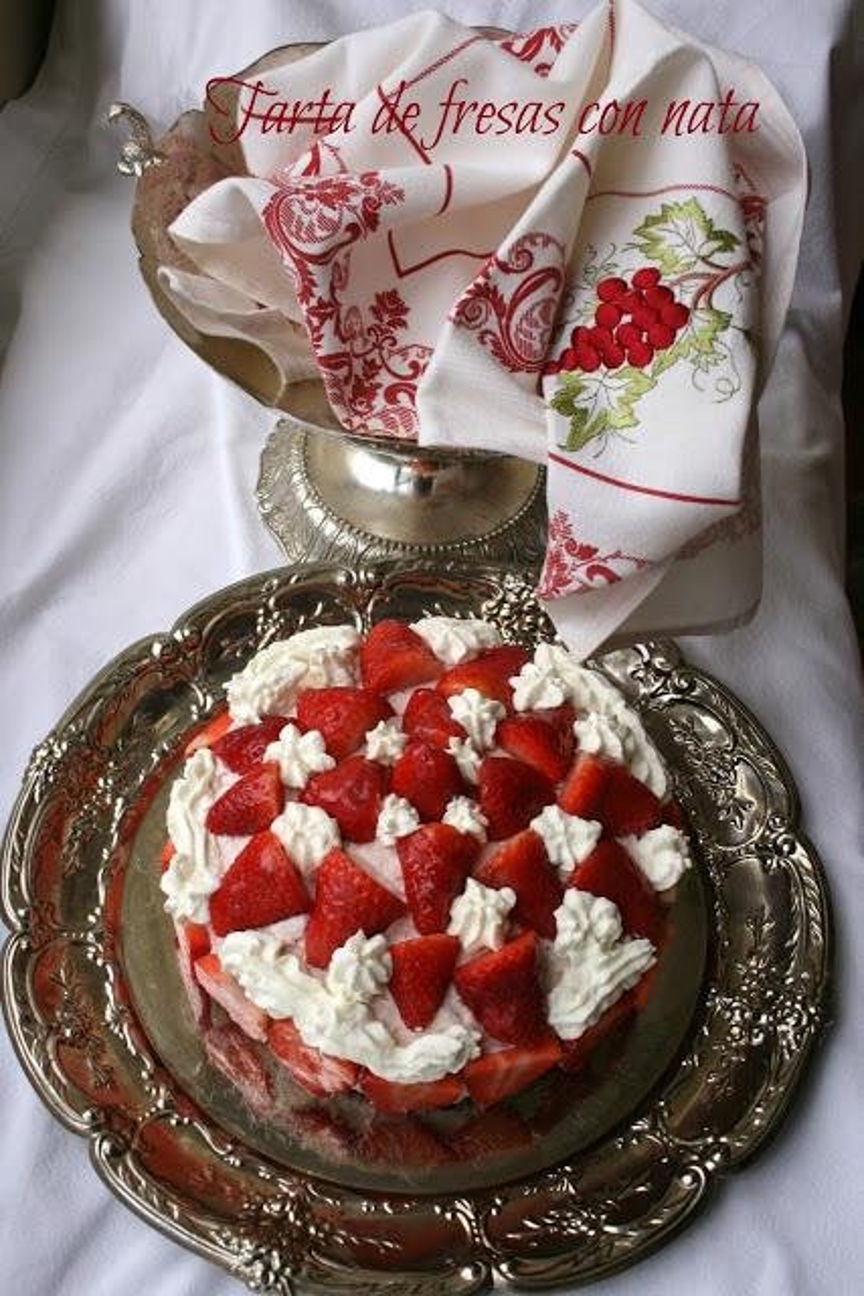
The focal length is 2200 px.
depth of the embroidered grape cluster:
82 cm
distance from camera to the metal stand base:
103 cm
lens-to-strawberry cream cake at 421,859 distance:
83 cm
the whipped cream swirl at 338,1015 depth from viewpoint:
81 cm
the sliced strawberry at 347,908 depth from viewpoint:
82 cm
